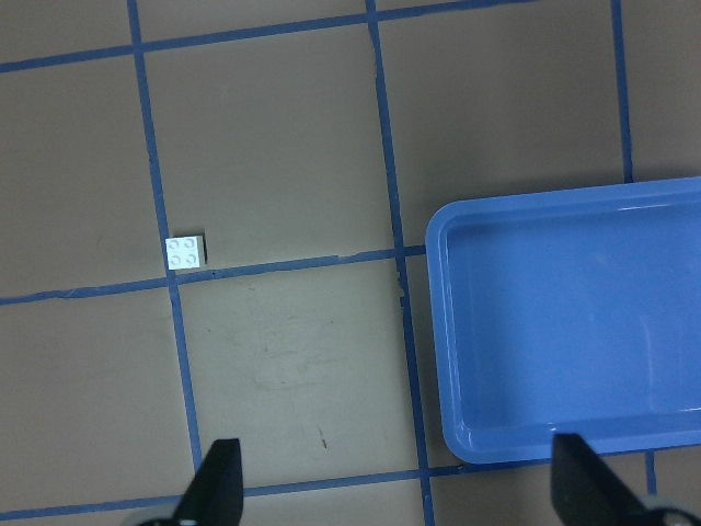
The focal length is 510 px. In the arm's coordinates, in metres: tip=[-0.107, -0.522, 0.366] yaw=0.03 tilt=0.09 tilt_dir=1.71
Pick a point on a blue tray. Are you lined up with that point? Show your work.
Blue tray: at (565, 293)
Going straight down, the gripper lands at: (371, 309)
Error right in the image ≈ 0.201 m
Error up in the image ≈ 0.015 m
Image right, in the arm's axes = (cos(yaw), sin(yaw)) = (cos(0.03), sin(0.03)) = (1.000, 0.030)
Image up, in the arm's axes = (-sin(yaw), cos(yaw)) = (-0.030, 1.000)
Move = error right × image right + error up × image up = 0.201 × (1.000, 0.030) + 0.015 × (-0.030, 1.000) = (0.201, 0.021) m
New position = tip + move = (-0.107, -0.522) + (0.201, 0.021) = (0.094, -0.501) m
Distance to move = √(0.201² + 0.021²) = 0.202 m
Lined up (within 0.02 m)? 0.202 ≥ 0.02, so no
